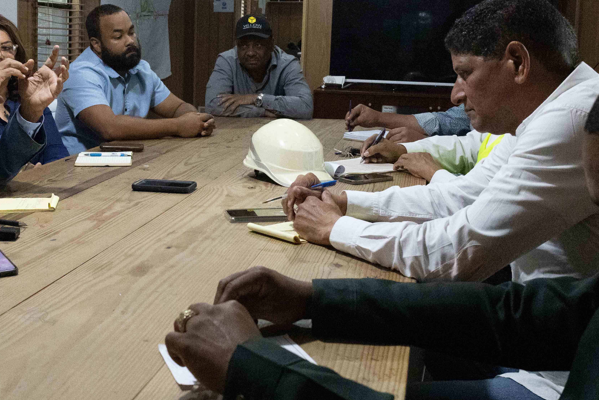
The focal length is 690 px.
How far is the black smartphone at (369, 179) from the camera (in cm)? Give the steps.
Opposite edges: (337, 179), (393, 178)
Actual size across the line of sight ≈ 17.1 cm
Size in pixels = √((393 - 337)² + (179 - 178)²) = 56 px
Distance from the camera = focal length × actual size / size in pixels = 690 × 17.1 / 56 = 210.7 cm
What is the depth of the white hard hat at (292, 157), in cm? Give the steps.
Opposite edges: (243, 162), (324, 162)
Actual size across the line of sight ≈ 24.3 cm
Size in pixels = 324 - 243 = 81 px
Distance from the camera = focal length × actual size / size in pixels = 690 × 24.3 / 81 = 207.0 cm
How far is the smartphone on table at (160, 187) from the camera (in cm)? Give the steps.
Opposite edges: (132, 184), (196, 188)
Actual size across the line of sight ≈ 17.8 cm
Size in pixels = √((196 - 132)² + (188 - 184)²) = 64 px
Distance from the camera = focal length × actual size / size in pixels = 690 × 17.8 / 64 = 191.9 cm
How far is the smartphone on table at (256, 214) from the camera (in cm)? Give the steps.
Opposite edges: (227, 215), (286, 215)
Actual size across the line of sight ≈ 13.8 cm
Size in pixels = 286 - 227 = 59 px
Distance from the camera = focal length × actual size / size in pixels = 690 × 13.8 / 59 = 161.4 cm
